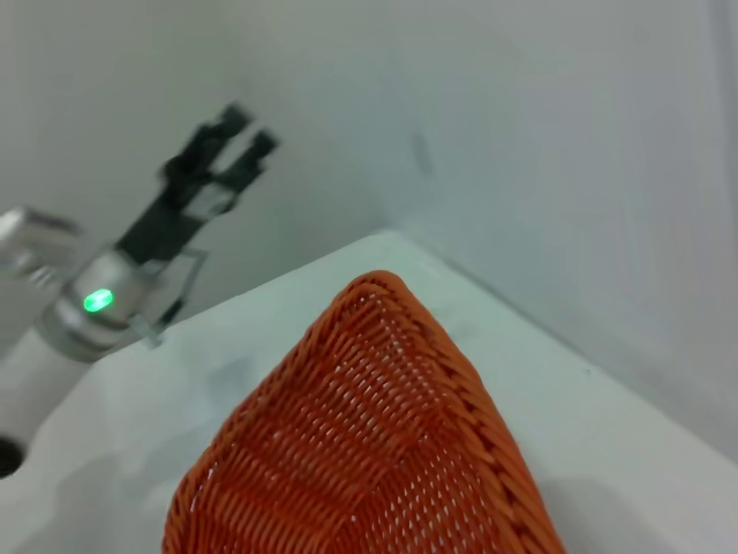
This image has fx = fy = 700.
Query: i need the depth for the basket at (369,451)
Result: 49.1 centimetres
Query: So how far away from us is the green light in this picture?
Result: 48.9 centimetres
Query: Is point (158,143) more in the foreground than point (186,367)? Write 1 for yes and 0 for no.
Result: 0
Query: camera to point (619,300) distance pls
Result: 48.2 centimetres
